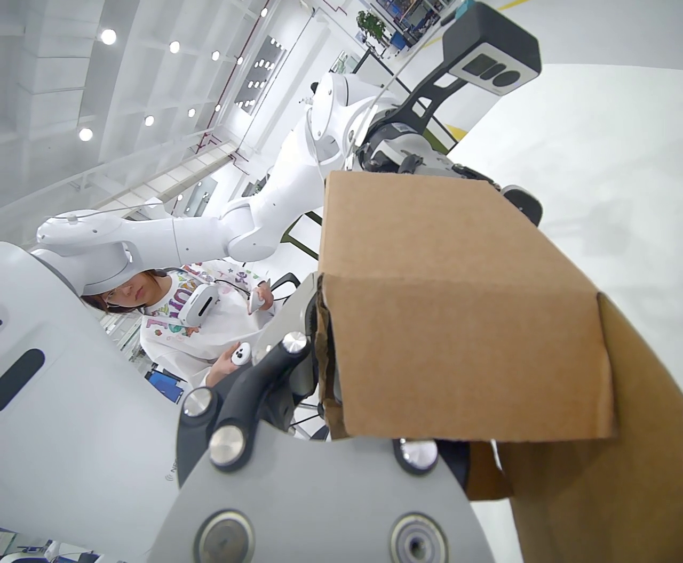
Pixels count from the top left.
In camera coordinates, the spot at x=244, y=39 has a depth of 507.1 centimeters.
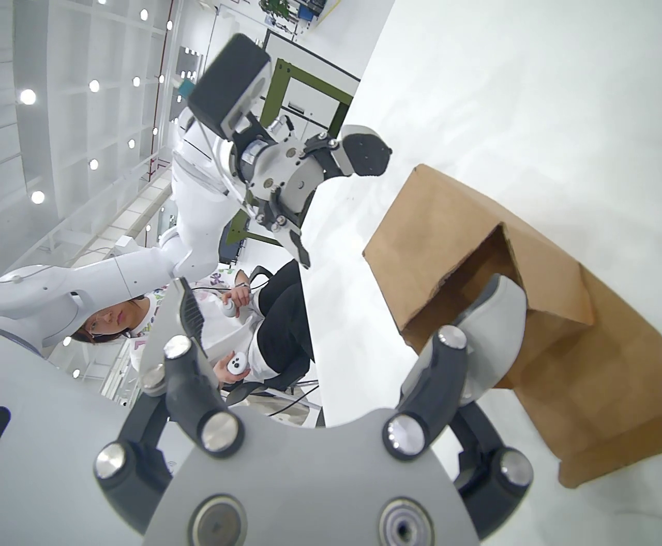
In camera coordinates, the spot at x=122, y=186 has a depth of 509.3 centimeters.
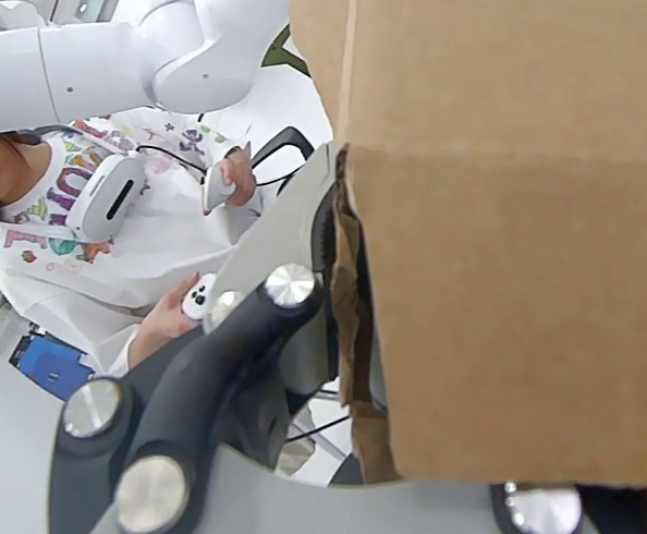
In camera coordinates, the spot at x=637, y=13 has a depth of 8.8 centimeters.
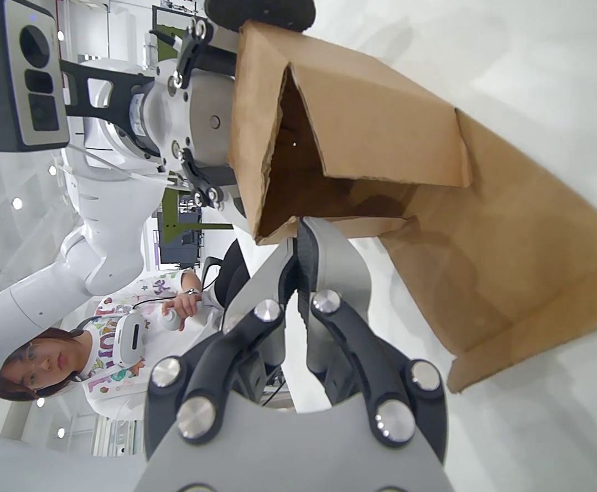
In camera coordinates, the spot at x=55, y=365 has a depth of 69.6 centimeters.
